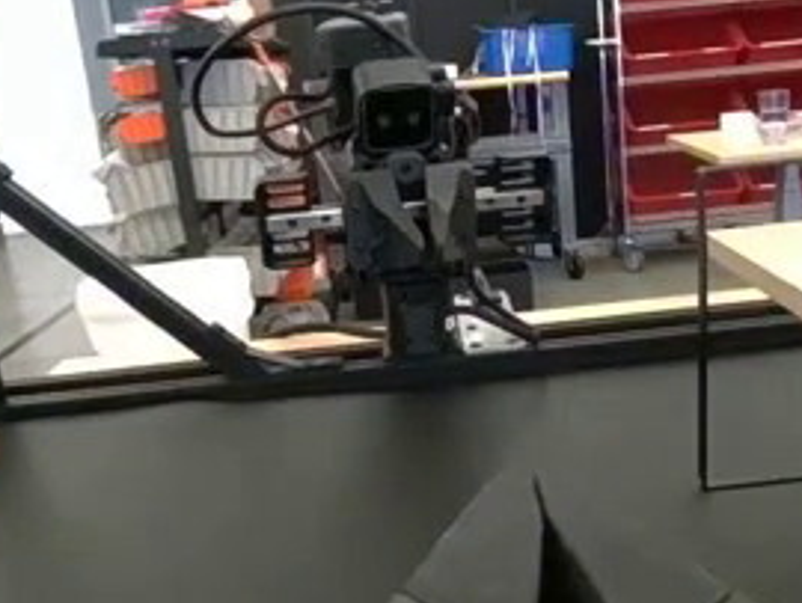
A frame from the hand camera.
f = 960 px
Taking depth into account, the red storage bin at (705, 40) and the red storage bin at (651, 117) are 42.4 cm apart.
